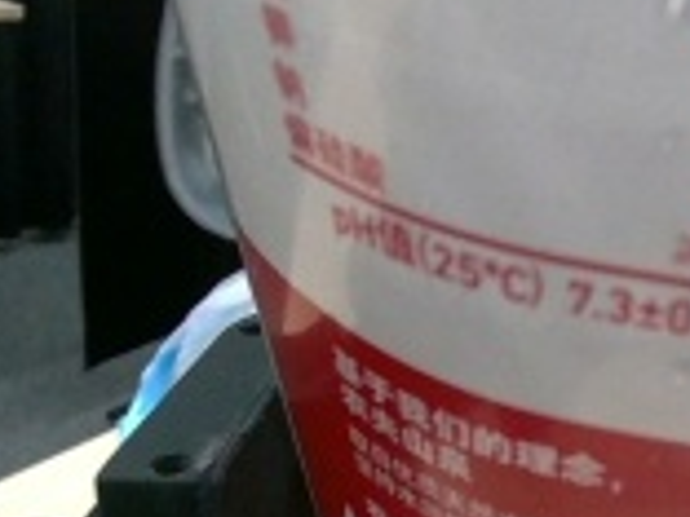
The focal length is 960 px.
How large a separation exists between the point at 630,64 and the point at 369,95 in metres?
0.012

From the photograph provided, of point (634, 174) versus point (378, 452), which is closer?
point (634, 174)

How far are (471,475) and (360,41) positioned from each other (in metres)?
0.026

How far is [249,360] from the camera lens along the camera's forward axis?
87 mm

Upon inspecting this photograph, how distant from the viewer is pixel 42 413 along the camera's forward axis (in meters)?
2.116

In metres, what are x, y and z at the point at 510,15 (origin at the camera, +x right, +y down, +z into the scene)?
(0.007, -0.010, 0.038)

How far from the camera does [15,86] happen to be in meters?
2.865

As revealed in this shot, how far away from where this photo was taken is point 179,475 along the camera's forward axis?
0.072 metres

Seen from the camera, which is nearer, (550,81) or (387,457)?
(550,81)

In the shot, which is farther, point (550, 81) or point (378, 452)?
point (378, 452)

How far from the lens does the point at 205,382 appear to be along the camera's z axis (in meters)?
0.085

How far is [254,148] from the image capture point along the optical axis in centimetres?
5.2

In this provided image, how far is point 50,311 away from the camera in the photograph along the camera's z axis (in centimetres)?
257.8

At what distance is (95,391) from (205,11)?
2258 millimetres

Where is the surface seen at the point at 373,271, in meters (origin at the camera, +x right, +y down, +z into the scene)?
(0.002, 0.001, 0.050)

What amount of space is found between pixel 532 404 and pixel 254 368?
4.0 cm

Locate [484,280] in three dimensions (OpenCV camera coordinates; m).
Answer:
(0.007, 0.001, 0.046)

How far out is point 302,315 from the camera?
57mm

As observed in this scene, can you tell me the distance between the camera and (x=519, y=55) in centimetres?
3.9
